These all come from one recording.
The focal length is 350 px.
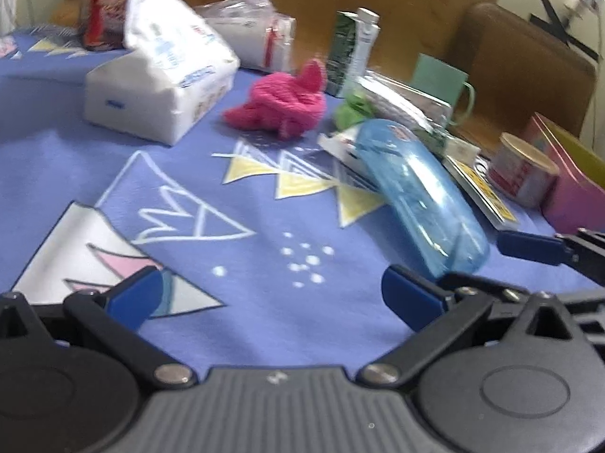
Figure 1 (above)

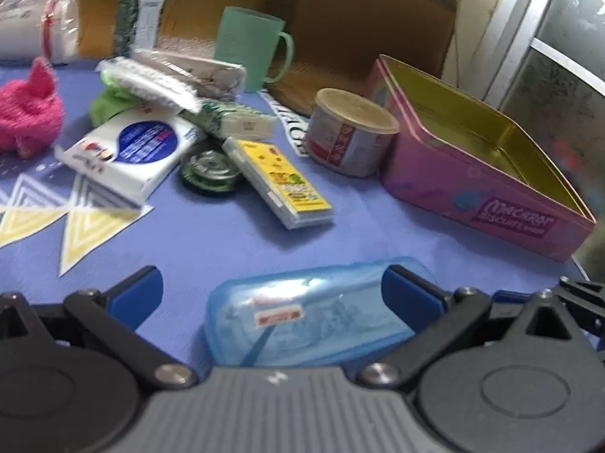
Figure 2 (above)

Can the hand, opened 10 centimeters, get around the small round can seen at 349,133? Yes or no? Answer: Yes
